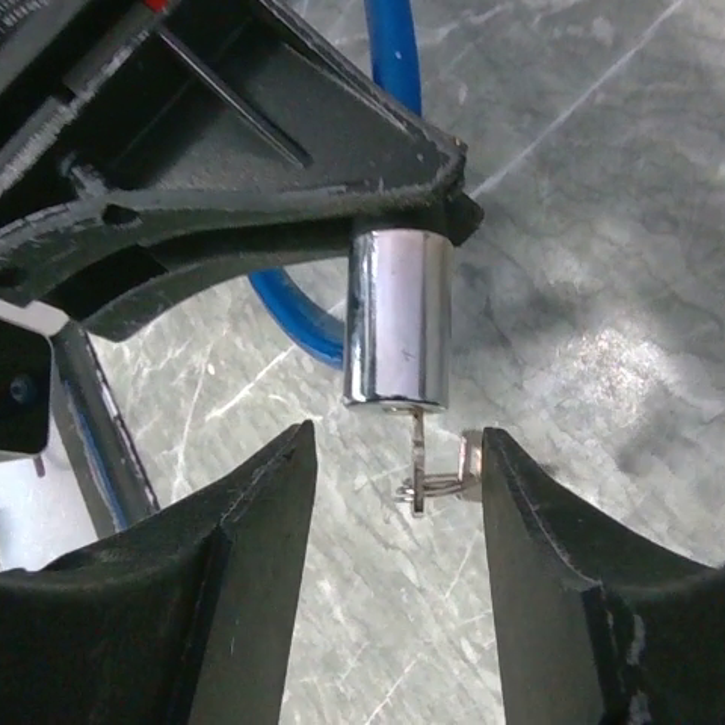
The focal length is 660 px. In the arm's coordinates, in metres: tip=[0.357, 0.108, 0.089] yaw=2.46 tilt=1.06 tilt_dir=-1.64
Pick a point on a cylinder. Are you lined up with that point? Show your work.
Cylinder: pixel (402, 257)
Going straight down, the gripper lands at: (585, 406)
Offset right in the image ≈ 0.001 m
Offset up in the image ≈ 0.042 m
Image right, in the arm's axes = (cos(yaw), sin(yaw)) = (cos(2.46), sin(2.46)) = (-0.777, 0.630)
Image up, in the arm's axes = (-sin(yaw), cos(yaw)) = (-0.630, -0.777)
Move = offset right × image right + offset up × image up = 0.001 × (-0.777, 0.630) + 0.042 × (-0.630, -0.777) = (-0.027, -0.032) m
Target = tip + move = (0.357, 0.108) + (-0.027, -0.032) = (0.330, 0.076) m
Distance to move = √((-0.027)² + (-0.032)²) = 0.042 m
Lined up (within 0.02 m)? 0.042 ≥ 0.02, so no
